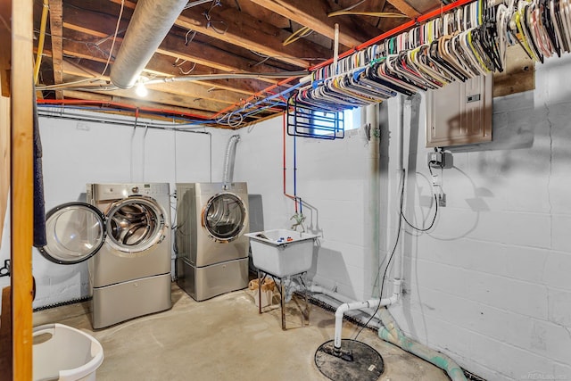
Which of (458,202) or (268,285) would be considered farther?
(268,285)

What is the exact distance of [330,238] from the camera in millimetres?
3059

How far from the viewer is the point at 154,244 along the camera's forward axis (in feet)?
9.81

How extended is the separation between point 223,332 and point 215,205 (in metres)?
1.51

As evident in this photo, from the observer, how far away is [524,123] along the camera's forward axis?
1746mm

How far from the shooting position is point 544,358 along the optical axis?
5.59ft

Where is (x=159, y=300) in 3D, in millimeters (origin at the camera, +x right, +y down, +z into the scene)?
(-1337, 1162, 3047)

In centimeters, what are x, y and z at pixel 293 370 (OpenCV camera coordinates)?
(6, 134, 214)

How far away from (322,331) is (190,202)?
2.04m

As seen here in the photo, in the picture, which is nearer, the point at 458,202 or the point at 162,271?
the point at 458,202

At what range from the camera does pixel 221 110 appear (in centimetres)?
375

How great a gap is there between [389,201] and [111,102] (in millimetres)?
3133

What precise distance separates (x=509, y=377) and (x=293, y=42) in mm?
2728

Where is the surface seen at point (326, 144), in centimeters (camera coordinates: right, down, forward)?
(43, -49, 308)

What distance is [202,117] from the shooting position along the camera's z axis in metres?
4.08

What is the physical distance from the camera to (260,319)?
288 cm

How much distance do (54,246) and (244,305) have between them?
193cm

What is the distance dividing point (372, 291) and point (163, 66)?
107 inches

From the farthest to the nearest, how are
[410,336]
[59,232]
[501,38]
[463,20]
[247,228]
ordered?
[247,228]
[59,232]
[410,336]
[463,20]
[501,38]

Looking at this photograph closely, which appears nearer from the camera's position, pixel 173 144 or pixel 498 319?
pixel 498 319

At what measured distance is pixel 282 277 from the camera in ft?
8.55

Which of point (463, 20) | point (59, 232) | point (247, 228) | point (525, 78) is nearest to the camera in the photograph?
point (463, 20)

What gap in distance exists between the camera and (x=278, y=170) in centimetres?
373
